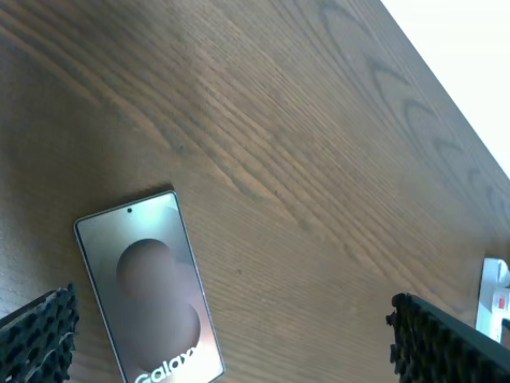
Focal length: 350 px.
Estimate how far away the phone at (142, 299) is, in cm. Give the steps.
Actual size ~ 7.8 cm
Opposite edges: (101, 311), (200, 283)
Size in the image = sqrt((200 - 101)**2 + (311 - 283)**2) = 103 px
Distance = focal length * actual size / size in the image = 350 * 7.8 / 103 = 26.5 cm
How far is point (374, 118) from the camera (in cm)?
46.7
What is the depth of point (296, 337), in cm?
36.3
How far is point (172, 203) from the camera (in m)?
0.274
